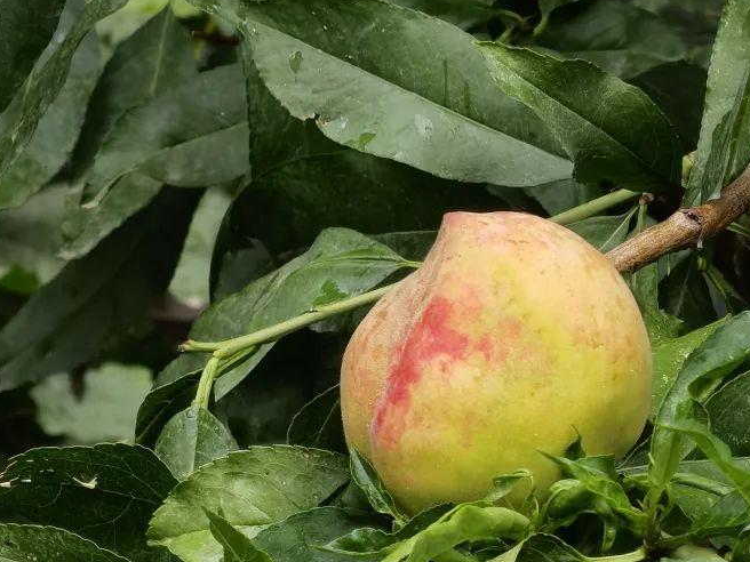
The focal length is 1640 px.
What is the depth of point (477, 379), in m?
0.431
